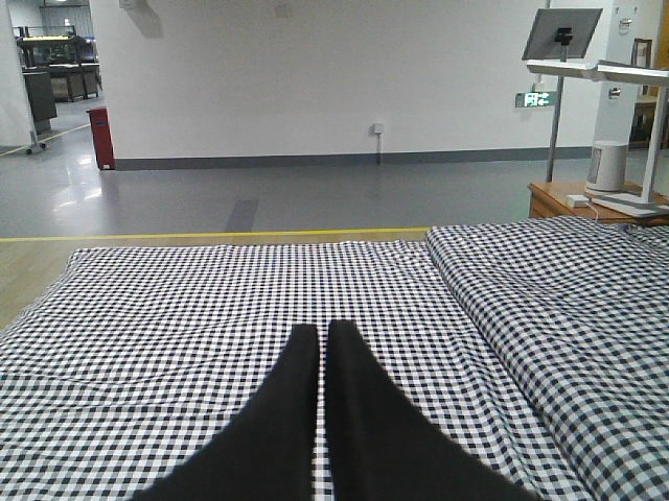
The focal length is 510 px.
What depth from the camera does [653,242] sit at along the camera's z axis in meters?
1.326

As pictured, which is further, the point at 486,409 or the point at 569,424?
the point at 486,409

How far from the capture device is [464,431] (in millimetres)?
758

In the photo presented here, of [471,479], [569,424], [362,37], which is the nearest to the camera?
[471,479]

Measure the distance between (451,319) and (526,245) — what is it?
328mm

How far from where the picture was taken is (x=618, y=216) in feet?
5.423

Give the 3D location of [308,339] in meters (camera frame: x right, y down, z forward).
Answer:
(-0.003, 0.023, 0.109)

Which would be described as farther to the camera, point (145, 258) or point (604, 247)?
point (145, 258)

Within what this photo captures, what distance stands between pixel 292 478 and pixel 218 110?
4.645m

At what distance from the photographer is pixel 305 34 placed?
428.9cm

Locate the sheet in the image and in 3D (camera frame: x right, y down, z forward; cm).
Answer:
(188, 312), at (-28.7, 18.3, 112.5)

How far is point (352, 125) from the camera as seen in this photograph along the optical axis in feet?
15.001

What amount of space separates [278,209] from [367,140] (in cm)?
150.1

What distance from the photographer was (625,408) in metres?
0.684

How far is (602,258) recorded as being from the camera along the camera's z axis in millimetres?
1140

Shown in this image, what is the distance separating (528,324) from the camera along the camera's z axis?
90.9cm

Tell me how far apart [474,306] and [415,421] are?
3.347ft

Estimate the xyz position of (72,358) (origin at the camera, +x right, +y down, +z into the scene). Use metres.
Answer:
(-0.462, 0.243, 0.974)
